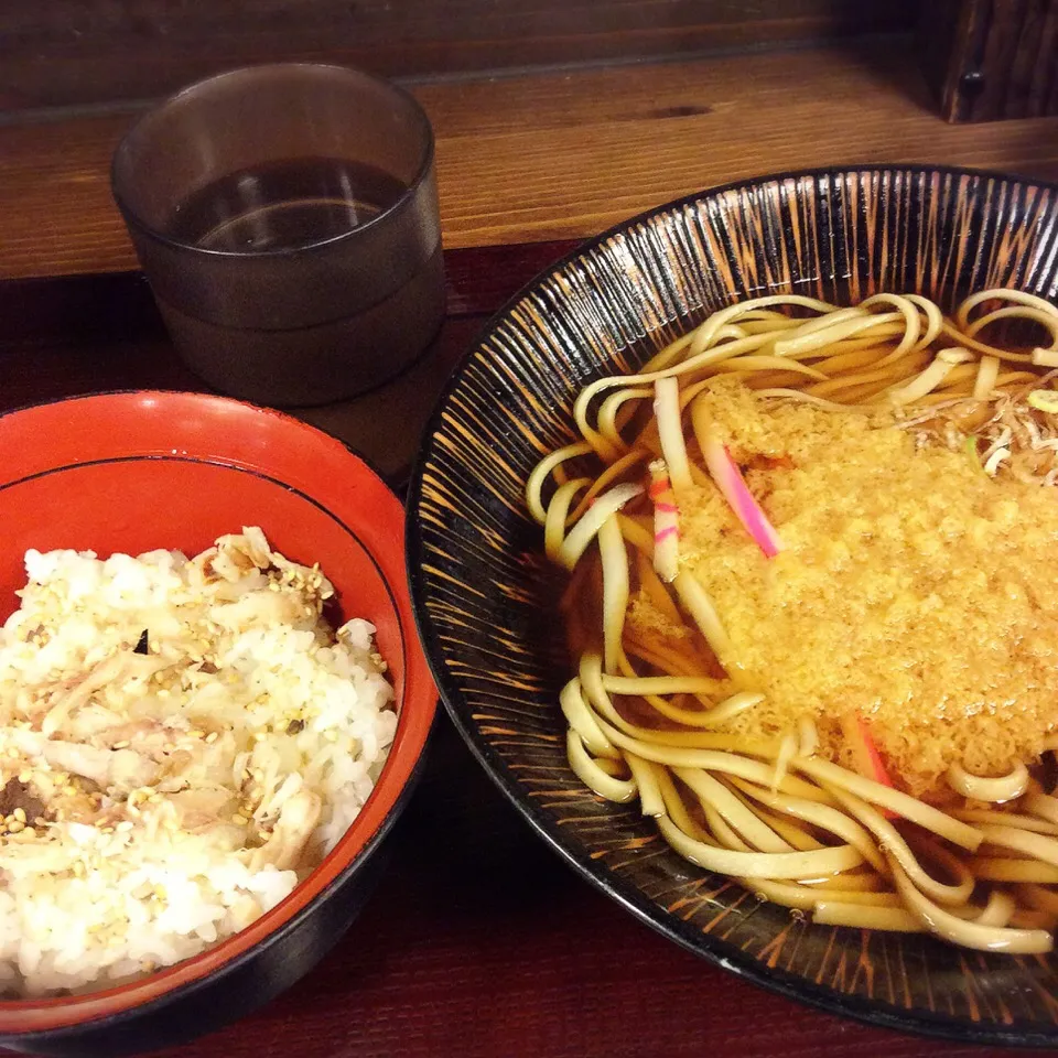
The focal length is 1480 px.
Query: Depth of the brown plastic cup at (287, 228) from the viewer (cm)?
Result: 36.0 cm
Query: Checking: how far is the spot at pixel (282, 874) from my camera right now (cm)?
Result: 29.8 cm
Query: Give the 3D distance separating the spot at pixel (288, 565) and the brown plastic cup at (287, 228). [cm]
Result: 8.2 cm
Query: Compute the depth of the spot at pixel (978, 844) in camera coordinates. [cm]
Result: 30.4 cm
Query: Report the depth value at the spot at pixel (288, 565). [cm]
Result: 34.8 cm
